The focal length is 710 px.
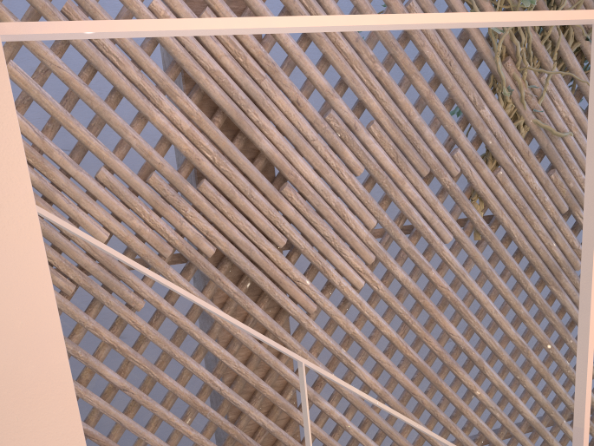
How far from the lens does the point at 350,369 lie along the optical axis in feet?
7.46

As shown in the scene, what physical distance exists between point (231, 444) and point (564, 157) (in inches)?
59.0

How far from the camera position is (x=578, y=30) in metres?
2.75

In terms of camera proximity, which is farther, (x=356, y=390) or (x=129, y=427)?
(x=129, y=427)

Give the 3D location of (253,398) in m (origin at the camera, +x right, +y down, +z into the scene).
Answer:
(-0.13, 0.50, 2.16)

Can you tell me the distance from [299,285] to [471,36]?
2.99 ft

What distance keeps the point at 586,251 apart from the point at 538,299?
1924mm

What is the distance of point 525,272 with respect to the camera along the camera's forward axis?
8.95ft

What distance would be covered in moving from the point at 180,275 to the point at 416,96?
241 cm

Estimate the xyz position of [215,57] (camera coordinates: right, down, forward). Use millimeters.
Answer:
(-211, -386, 2125)

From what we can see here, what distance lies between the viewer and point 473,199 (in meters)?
2.57

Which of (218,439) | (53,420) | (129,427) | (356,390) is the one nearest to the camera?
(53,420)

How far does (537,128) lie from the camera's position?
266cm

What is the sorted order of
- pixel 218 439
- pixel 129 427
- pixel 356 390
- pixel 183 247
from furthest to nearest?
pixel 218 439 → pixel 183 247 → pixel 129 427 → pixel 356 390

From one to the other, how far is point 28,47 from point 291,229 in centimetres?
77

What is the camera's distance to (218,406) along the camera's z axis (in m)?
2.12

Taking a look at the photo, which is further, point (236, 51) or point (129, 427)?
point (236, 51)

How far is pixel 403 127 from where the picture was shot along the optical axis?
7.86ft

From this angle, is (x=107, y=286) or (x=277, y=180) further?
(x=277, y=180)

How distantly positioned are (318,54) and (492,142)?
155 centimetres

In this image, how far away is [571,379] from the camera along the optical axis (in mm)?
2768

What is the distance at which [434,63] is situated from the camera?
246 cm

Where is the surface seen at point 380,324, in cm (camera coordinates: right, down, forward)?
(26, 30, 232)
